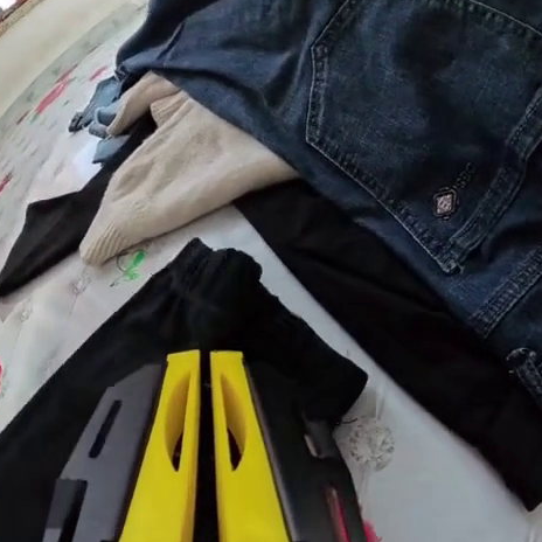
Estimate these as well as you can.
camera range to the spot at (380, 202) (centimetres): 38.5
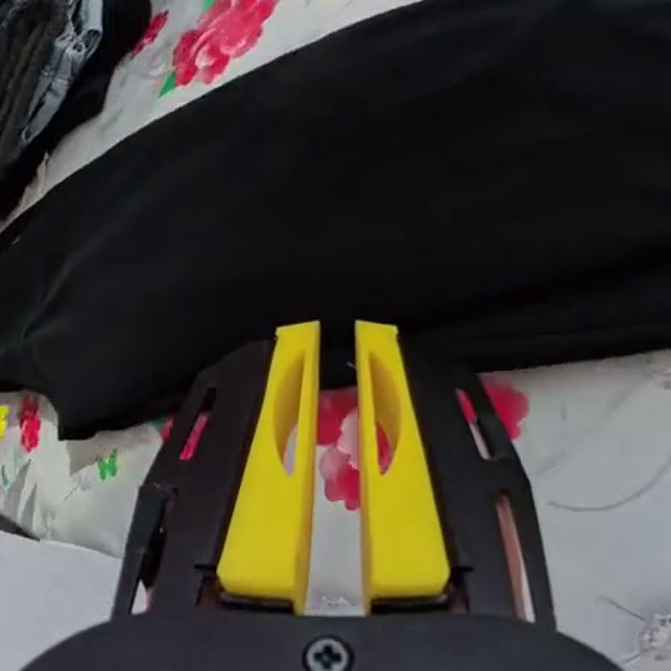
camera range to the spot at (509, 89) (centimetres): 31.5
